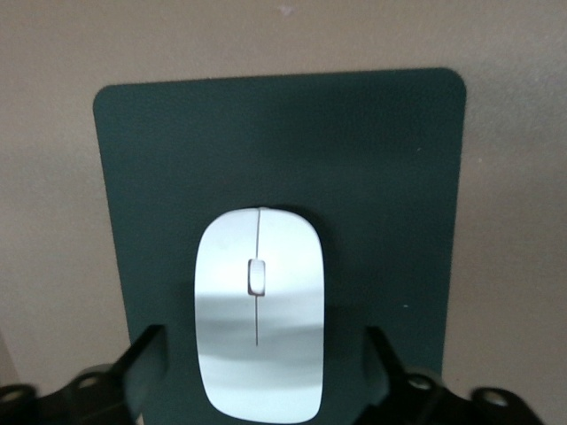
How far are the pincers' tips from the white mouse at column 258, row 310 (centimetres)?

My estimate: 3.0 cm.

